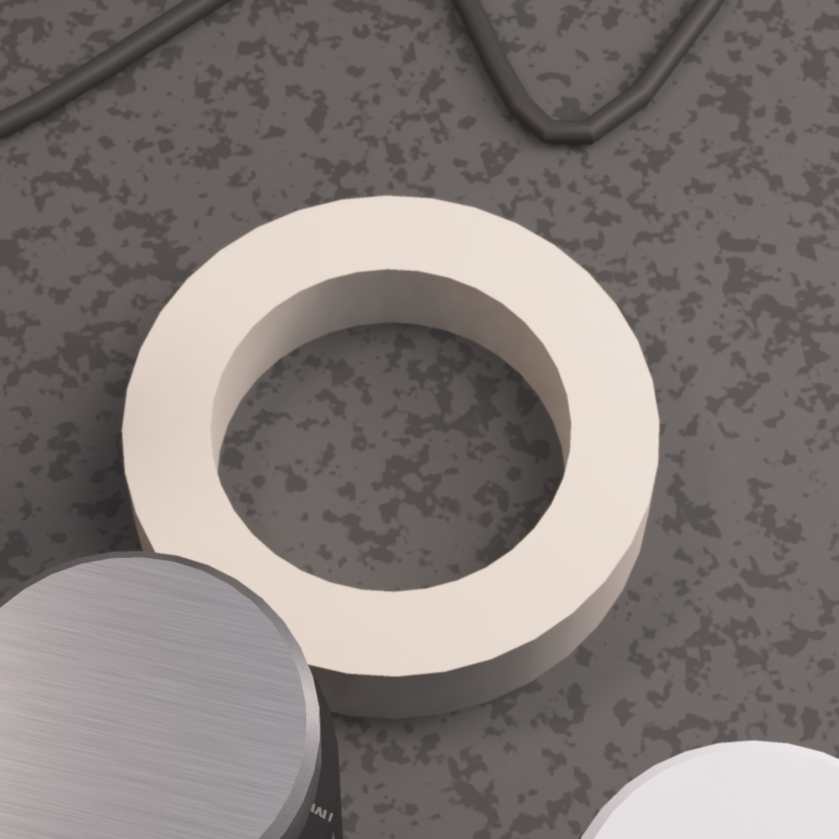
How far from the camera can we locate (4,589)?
1.982 ft

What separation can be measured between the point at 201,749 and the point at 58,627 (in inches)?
1.21

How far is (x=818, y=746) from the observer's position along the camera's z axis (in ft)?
1.933

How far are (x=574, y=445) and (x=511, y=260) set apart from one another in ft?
0.153

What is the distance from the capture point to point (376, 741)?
1.933 ft

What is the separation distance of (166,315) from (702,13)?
0.502 ft

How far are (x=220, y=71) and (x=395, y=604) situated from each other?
15.3cm

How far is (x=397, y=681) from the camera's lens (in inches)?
22.54

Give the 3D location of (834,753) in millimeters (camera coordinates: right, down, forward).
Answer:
(86, 69, 589)

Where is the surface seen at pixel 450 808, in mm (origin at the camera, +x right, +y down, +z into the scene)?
(6, 80, 583)

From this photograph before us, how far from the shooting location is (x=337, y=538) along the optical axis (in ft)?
2.001

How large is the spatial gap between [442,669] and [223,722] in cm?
14.1

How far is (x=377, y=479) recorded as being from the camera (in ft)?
2.022

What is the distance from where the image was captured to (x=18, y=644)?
17.31 inches

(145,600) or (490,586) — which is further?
(490,586)

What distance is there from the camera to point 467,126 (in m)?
0.658

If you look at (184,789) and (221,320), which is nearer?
(184,789)

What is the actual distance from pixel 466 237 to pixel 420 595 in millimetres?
85

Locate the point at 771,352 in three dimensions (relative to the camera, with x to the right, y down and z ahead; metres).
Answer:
(0.079, -0.015, 0.631)

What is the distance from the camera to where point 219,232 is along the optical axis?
0.644m
